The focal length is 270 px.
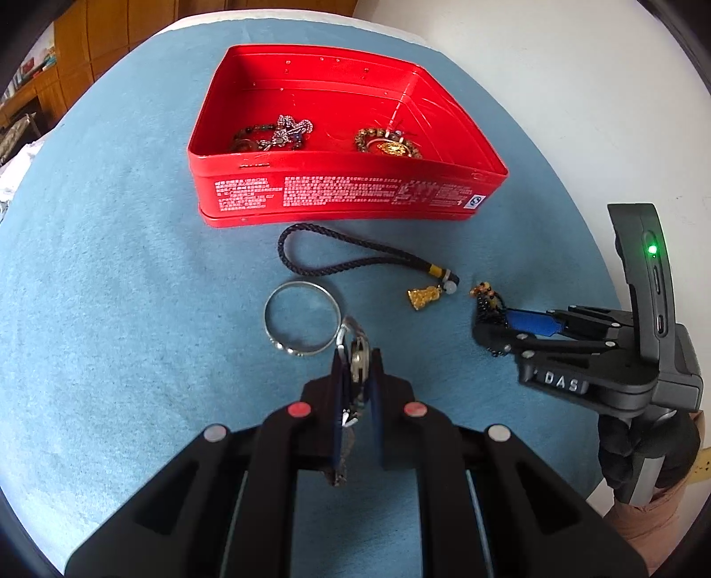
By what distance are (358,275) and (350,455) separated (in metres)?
0.120

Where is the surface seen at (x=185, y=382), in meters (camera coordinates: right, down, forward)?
(-0.100, 0.052, 0.131)

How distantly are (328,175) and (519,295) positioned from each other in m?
0.204

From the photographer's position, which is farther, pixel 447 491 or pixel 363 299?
pixel 363 299

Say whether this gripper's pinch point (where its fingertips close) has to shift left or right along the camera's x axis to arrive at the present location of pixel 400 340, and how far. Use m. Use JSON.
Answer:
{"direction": "right", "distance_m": 0.029}

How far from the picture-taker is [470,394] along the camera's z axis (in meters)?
0.178

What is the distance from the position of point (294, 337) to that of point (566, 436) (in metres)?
0.276

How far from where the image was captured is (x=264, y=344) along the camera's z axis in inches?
6.08

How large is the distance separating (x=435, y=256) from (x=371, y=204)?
0.068 m

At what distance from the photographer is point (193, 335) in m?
0.143

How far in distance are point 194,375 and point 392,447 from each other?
12.4 centimetres

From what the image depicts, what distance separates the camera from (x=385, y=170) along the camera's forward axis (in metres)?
0.165

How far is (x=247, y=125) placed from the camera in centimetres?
22.4

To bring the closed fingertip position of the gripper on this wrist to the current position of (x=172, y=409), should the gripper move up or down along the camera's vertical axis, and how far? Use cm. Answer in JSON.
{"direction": "down", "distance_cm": 3.2}

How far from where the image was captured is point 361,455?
0.469ft

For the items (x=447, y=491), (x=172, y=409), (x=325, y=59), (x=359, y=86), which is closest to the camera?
(x=447, y=491)

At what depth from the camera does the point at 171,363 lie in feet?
0.435

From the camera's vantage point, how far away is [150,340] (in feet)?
0.435

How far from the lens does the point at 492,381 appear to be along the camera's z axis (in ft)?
0.613

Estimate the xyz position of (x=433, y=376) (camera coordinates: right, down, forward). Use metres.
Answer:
(0.052, 0.057, 0.176)

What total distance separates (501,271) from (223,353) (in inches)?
9.53

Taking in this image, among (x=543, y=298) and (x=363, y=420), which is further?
(x=543, y=298)

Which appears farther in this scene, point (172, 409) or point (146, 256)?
point (146, 256)

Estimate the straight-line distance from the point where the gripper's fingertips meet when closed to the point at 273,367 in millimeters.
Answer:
53

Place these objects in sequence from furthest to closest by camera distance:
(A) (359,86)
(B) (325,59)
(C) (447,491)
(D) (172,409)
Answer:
(A) (359,86) → (B) (325,59) → (D) (172,409) → (C) (447,491)

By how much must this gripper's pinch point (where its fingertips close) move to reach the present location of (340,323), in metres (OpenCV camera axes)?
(-0.010, -0.016, 0.039)

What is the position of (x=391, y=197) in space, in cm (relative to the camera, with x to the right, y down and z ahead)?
(2.6, -7.1, 19.3)
